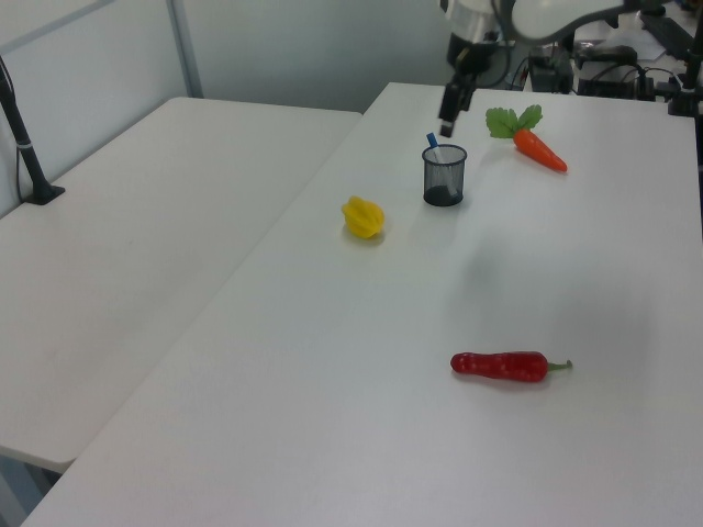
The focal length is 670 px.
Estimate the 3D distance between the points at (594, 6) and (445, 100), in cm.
27.4
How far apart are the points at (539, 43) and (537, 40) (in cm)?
1.3
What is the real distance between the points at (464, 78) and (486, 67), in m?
0.037
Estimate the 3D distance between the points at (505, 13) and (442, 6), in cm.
19.3
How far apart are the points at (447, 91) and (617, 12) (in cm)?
27.9
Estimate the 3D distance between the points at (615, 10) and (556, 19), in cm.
7.1
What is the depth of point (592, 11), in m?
0.841
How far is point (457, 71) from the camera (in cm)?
104.8
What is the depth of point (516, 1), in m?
0.857
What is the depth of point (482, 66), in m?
1.037
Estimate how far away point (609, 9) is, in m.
0.835
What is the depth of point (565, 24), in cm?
85.6
